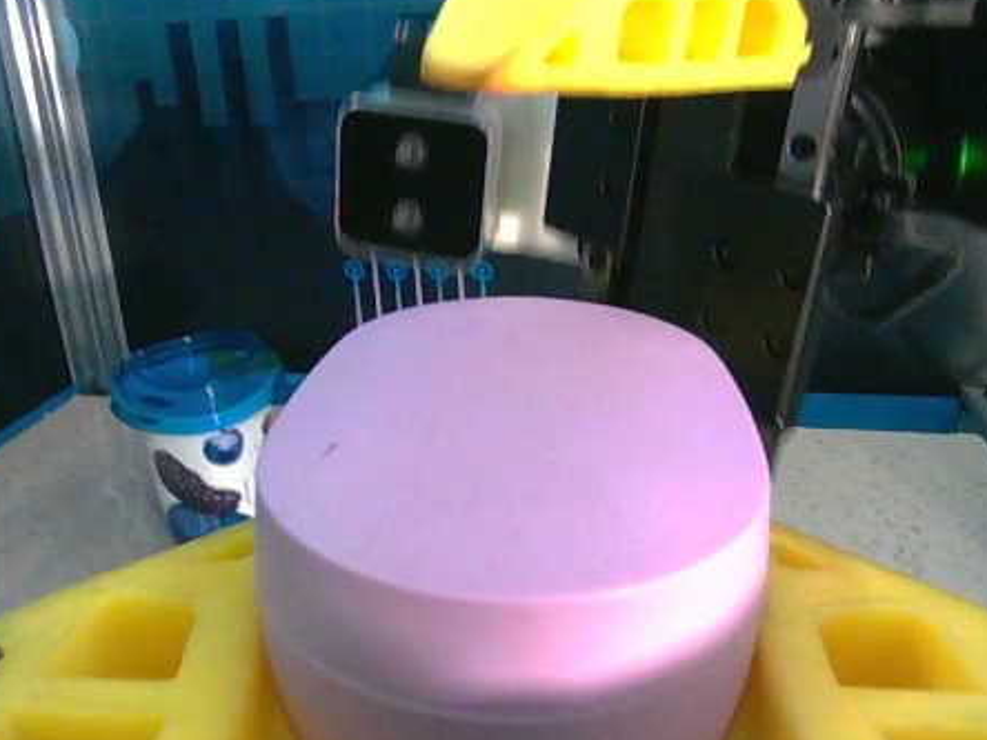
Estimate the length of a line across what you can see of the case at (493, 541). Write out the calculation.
Real size ≈ 3.9 cm
Endpoints: (254, 541), (770, 541)
Apparent size = 770 − 254 = 516 px
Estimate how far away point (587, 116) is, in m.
0.198
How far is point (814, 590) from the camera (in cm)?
7.2
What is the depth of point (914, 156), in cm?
24.1
